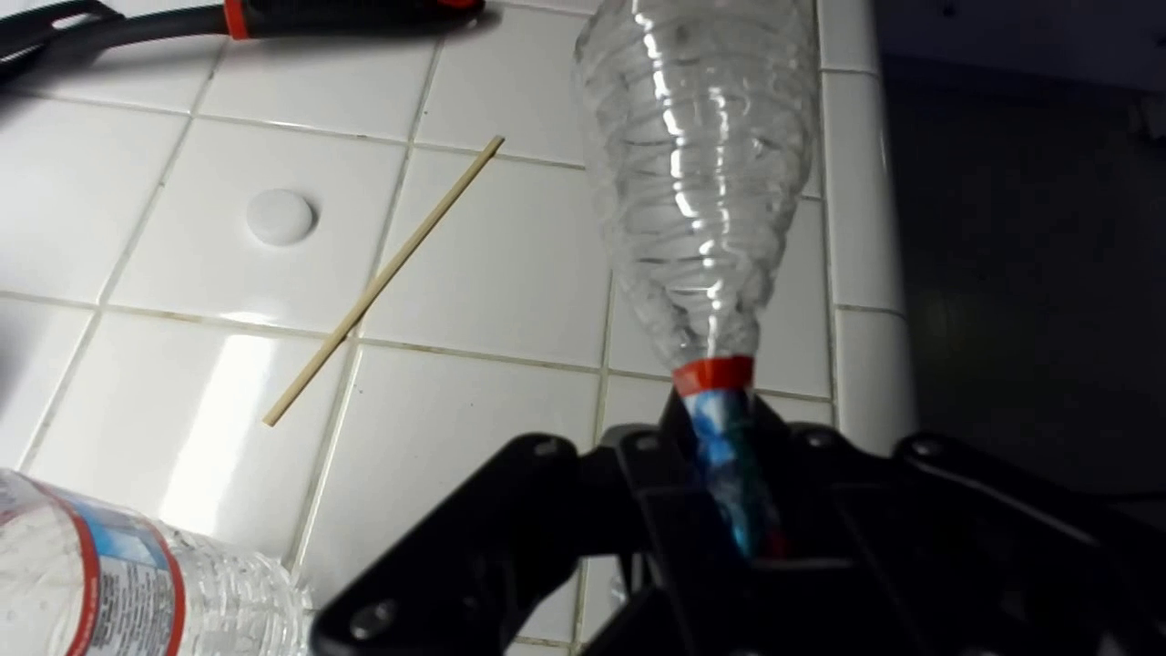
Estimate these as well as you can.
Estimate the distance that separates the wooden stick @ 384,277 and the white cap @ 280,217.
approximately 0.065 m
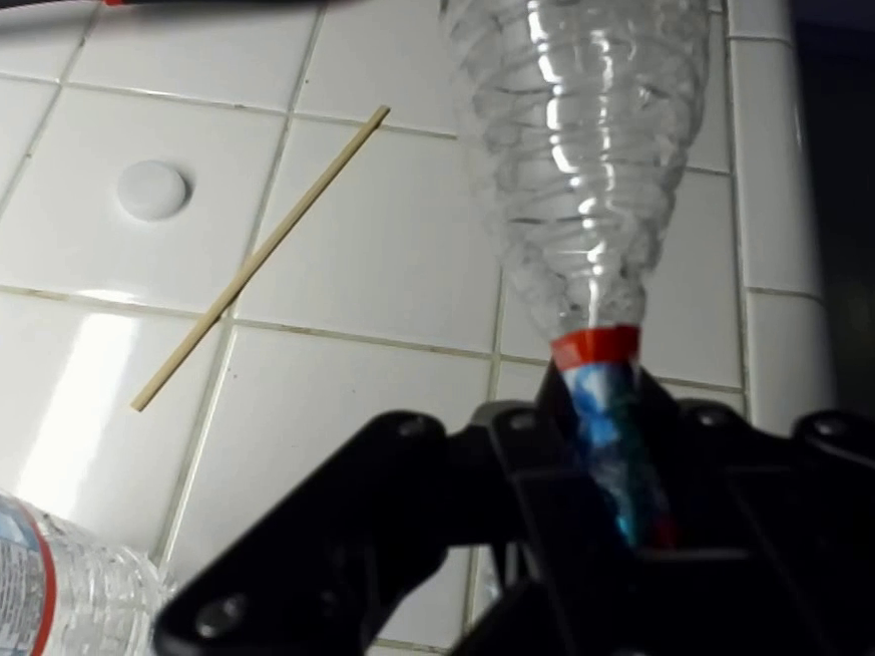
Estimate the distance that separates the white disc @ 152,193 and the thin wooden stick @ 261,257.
approximately 0.064 m
